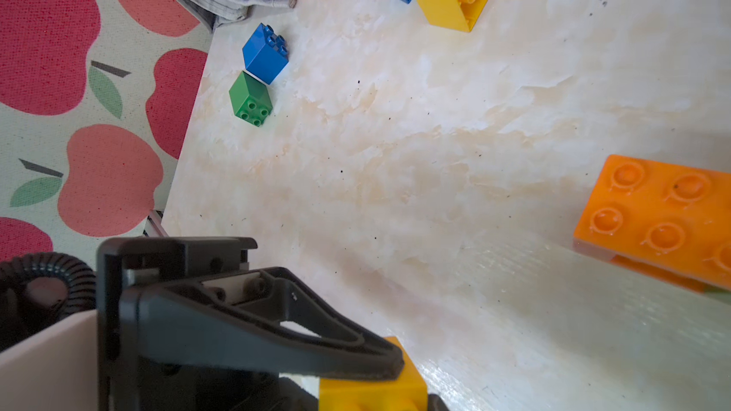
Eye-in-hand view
<question>Should the camera swing right or left to carry the green brick at (250,93) away from the centre of the view?</question>
<answer>right</answer>
<question>Cutting a strip off one side of this photo to lose the orange brick at (677,219) but keep the green brick at (250,93), which side should I cut, right or left?</question>
<answer>right</answer>
<question>If both were identical tools, which would look smaller to this wrist camera, the orange brick at (677,219) or the green brick at (250,93)?</question>
<answer>the green brick</answer>
<question>With +z pointing forward from the camera, does the green brick at (250,93) have the greater z coordinate compared with the orange brick at (677,219)?</question>
<answer>yes</answer>
